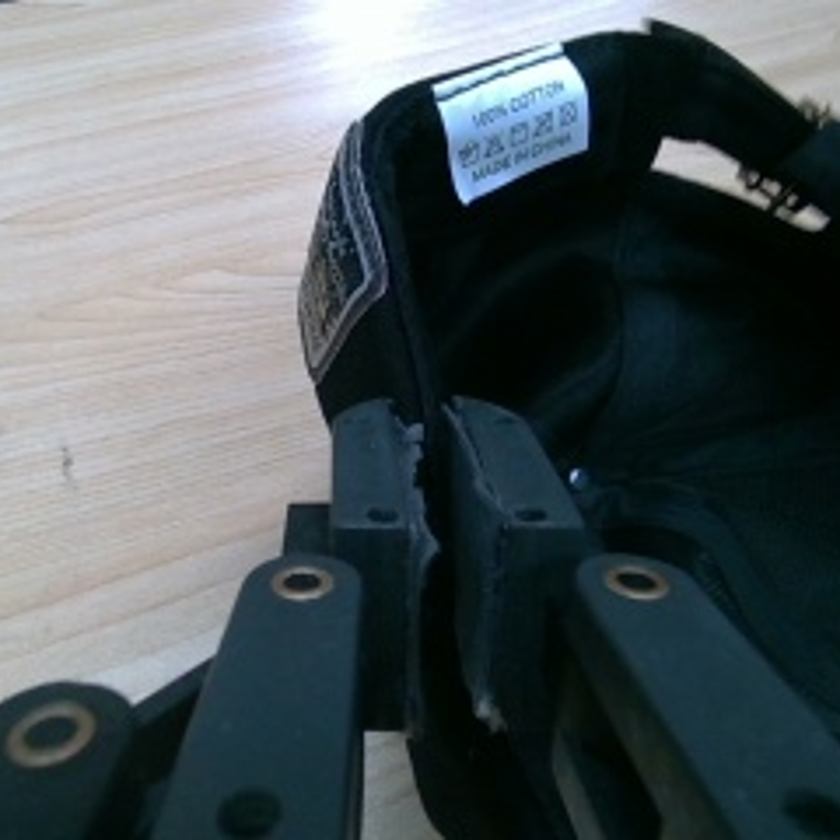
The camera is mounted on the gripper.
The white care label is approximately 24mm in width.
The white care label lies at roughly 156mm from the camera.
